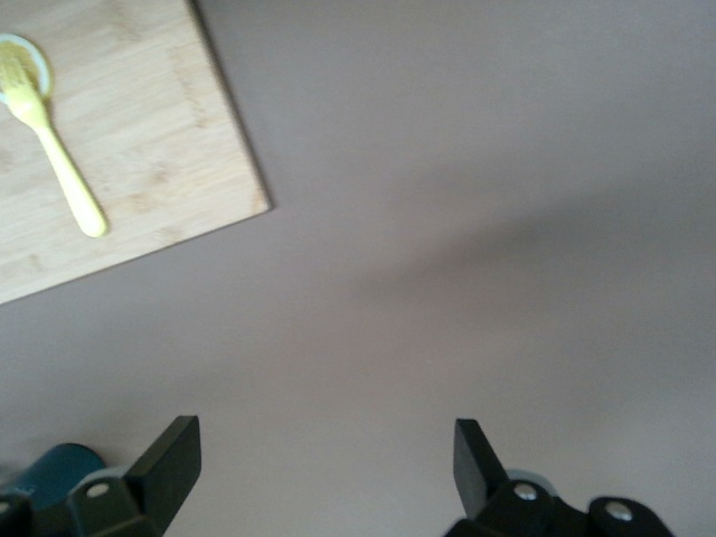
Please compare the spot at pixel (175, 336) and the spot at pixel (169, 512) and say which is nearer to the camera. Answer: spot at pixel (169, 512)
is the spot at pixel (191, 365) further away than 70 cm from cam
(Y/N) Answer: N.
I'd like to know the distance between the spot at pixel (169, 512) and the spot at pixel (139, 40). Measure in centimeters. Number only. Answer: 38.3
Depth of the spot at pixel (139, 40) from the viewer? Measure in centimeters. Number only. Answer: 36.6
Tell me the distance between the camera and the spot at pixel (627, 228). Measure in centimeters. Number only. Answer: 41.7
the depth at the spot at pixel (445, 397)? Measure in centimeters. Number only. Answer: 47.1
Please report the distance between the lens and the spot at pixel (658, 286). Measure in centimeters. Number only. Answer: 43.3
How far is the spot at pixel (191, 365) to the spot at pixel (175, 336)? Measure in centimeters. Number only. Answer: 3.7
